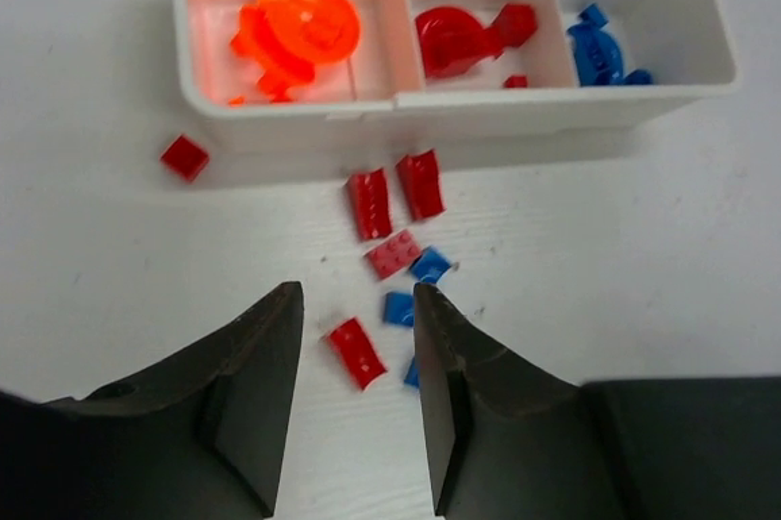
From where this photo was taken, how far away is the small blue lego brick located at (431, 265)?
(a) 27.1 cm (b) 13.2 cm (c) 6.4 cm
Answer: a
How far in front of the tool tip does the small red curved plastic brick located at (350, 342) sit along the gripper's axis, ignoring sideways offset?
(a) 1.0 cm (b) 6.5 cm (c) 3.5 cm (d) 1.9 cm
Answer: c
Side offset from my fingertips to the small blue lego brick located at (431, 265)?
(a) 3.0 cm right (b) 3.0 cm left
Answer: a
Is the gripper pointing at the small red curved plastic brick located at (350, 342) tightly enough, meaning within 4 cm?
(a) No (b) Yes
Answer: a
